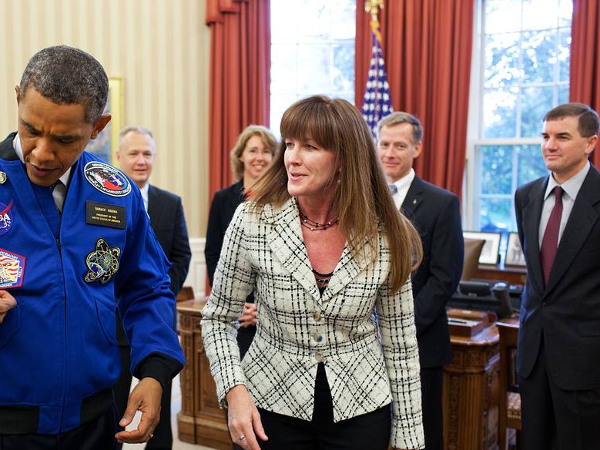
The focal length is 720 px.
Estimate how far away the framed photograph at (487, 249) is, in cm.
561.3
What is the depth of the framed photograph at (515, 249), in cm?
562.9
